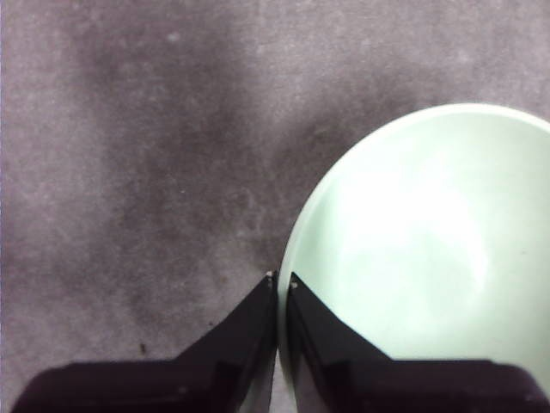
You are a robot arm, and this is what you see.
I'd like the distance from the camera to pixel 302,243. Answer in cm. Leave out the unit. 13.8
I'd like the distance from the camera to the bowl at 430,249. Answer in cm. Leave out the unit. 16.5
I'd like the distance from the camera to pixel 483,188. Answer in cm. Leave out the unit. 15.5
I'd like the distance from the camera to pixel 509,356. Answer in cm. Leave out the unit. 15.6
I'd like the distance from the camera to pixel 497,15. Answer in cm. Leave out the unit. 22.3
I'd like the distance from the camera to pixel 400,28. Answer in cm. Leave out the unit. 20.9
